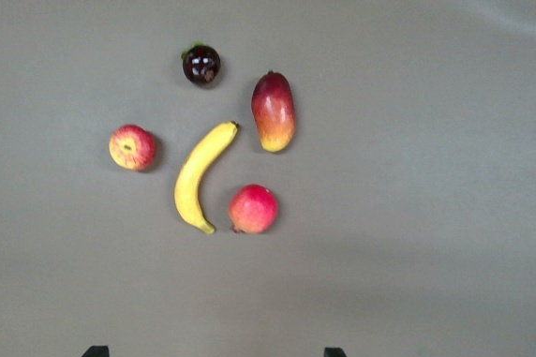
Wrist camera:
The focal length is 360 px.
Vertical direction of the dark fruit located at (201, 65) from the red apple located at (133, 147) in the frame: up
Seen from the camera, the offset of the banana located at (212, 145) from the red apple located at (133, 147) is 121 millimeters right, 7 millimeters up and 20 millimeters forward.
